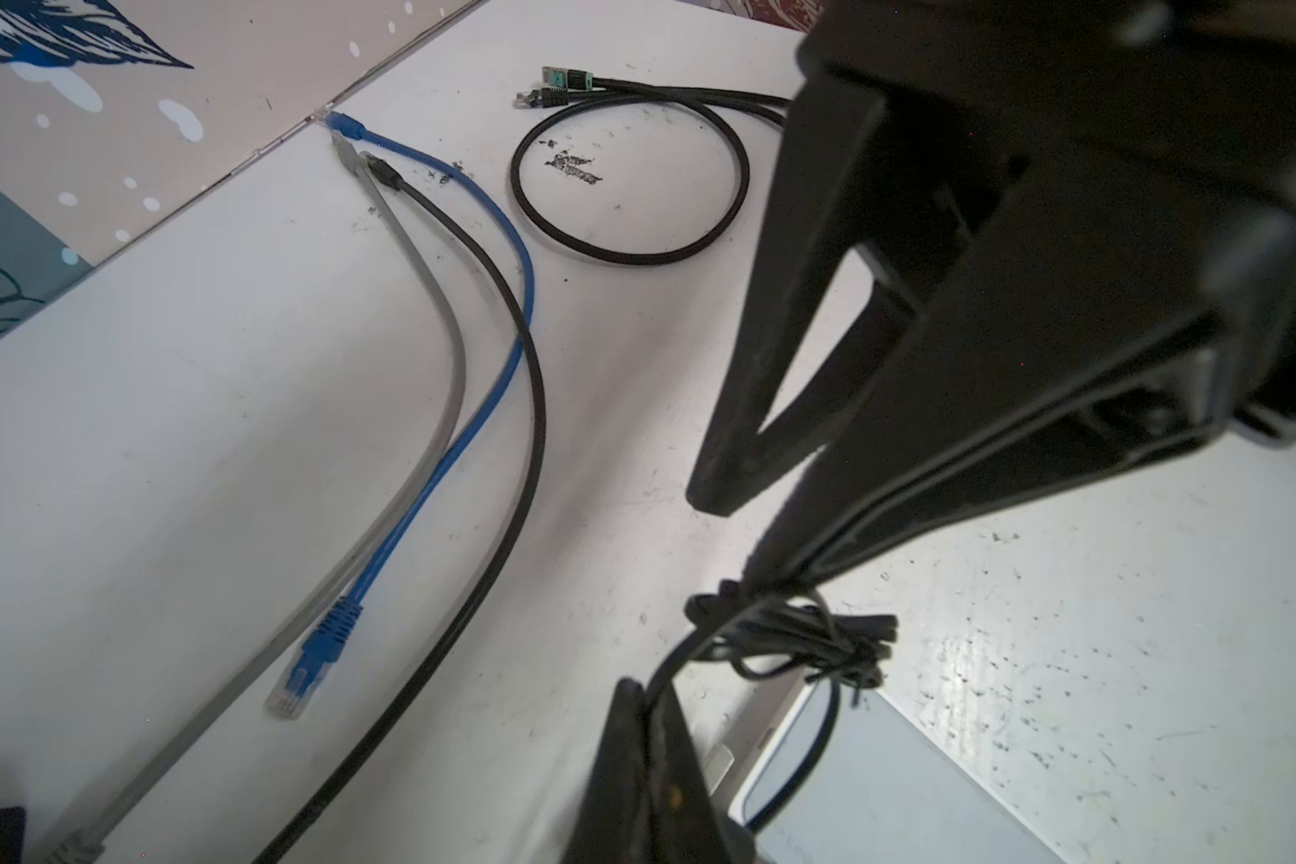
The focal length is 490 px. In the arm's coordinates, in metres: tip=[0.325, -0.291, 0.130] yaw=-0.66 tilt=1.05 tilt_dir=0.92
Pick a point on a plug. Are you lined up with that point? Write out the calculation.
Plug: pixel (324, 643)
Going straight down, the gripper lands at: (639, 733)
Offset right in the picture ≈ -0.130 m
Offset up in the picture ≈ 0.030 m
Picture right, in the arm's axes = (cos(yaw), sin(yaw)) = (cos(-0.66), sin(-0.66)) = (0.790, -0.613)
Picture up, in the arm's axes = (-sin(yaw), cos(yaw)) = (0.613, 0.790)
Move = offset right · picture right + offset up · picture up = -0.130 · (0.790, -0.613) + 0.030 · (0.613, 0.790) = (-0.084, 0.103) m
Goal = tip + move = (0.325, -0.291) + (-0.084, 0.103) = (0.241, -0.188) m
Distance to move = √((-0.084)² + 0.103²) = 0.133 m
Lined up (within 0.02 m)? 0.133 ≥ 0.02, so no
